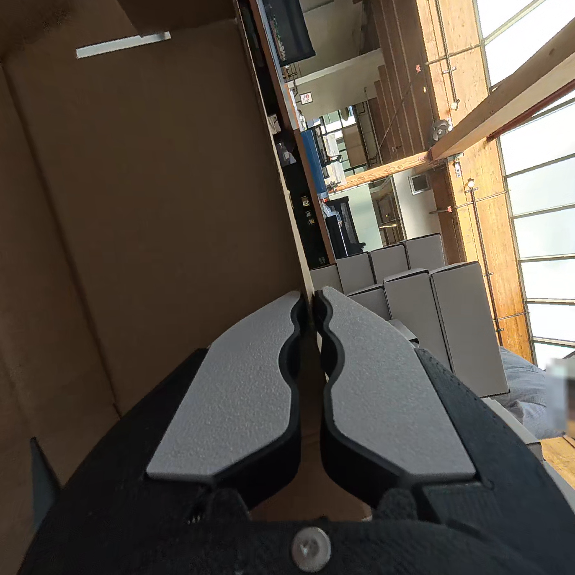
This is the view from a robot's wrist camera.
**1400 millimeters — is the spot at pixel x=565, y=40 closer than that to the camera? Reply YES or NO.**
NO

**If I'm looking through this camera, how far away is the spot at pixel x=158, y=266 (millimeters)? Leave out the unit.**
147

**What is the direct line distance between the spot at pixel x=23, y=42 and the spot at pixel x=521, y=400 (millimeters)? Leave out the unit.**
854

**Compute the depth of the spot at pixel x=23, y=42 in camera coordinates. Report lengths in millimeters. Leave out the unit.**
149

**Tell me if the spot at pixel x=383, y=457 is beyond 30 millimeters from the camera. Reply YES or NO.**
YES

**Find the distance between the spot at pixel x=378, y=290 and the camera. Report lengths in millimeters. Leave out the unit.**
420

